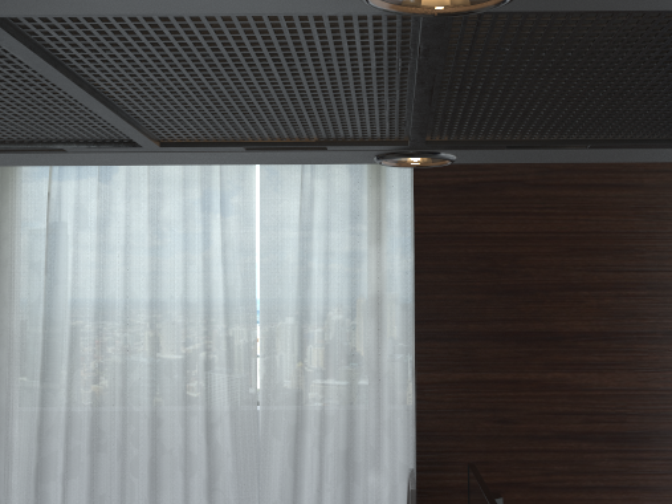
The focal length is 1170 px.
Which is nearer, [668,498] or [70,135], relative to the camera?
[70,135]

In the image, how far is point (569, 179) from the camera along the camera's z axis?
11.4 ft

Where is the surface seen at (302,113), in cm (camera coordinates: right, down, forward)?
(-2, -7, 62)

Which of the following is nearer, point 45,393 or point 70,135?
point 70,135

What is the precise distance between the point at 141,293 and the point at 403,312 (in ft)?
3.86

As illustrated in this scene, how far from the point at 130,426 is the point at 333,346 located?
95 centimetres

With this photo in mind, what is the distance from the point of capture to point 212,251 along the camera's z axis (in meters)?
5.20

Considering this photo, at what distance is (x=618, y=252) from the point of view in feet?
11.4

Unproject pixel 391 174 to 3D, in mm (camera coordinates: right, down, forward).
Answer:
(251, -348, 5240)

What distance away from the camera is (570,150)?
2.37 feet

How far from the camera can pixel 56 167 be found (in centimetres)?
526

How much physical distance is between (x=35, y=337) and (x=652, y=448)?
2936 millimetres

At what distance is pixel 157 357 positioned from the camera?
5.16 metres

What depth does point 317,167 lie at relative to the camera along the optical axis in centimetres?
525

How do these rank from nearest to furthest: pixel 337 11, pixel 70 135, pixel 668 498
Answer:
pixel 337 11 → pixel 70 135 → pixel 668 498

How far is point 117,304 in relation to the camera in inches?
207

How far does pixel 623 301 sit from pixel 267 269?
2.10m

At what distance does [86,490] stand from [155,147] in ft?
15.4

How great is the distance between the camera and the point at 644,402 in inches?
135

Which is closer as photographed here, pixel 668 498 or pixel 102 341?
pixel 668 498

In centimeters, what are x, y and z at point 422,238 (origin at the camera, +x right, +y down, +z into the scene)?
(26, -4, 349)

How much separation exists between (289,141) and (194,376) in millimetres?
4574

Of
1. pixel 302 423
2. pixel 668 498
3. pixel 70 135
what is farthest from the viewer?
pixel 302 423
